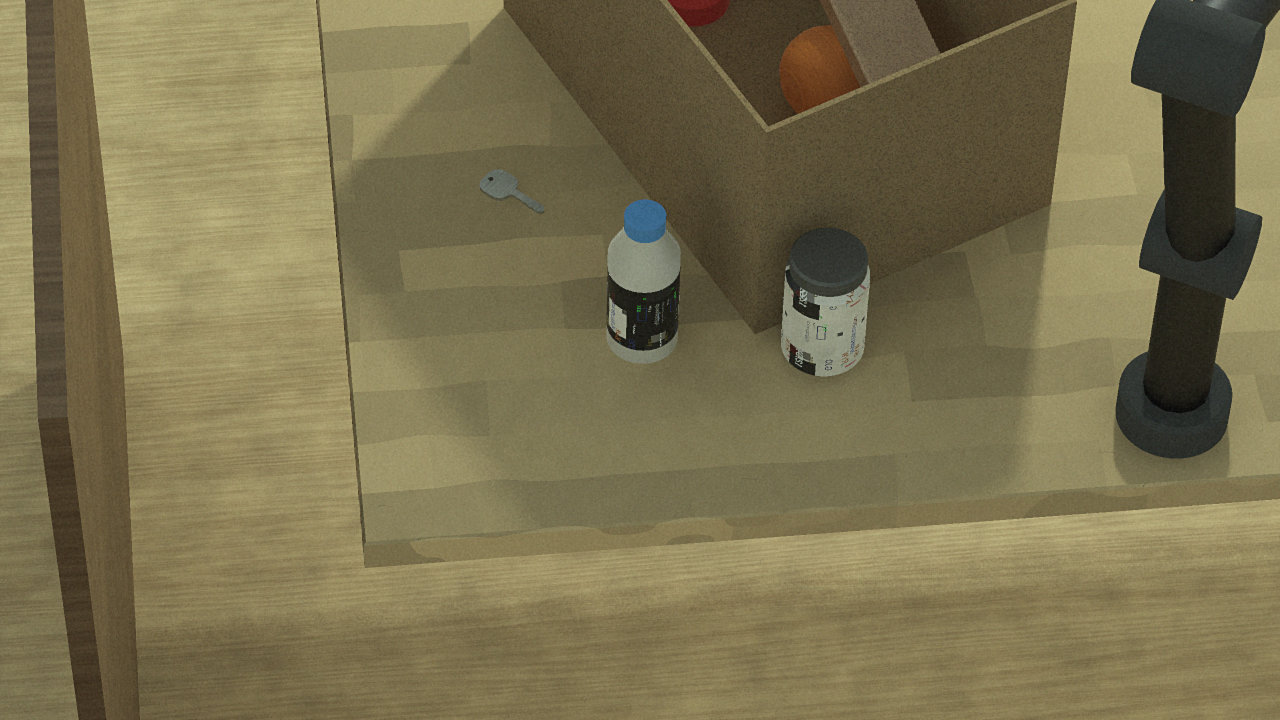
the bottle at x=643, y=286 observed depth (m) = 3.3
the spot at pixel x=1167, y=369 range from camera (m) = 3.3
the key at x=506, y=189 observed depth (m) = 3.5
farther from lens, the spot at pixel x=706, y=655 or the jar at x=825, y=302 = spot at pixel x=706, y=655
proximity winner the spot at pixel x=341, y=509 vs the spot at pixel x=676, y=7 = spot at pixel x=676, y=7
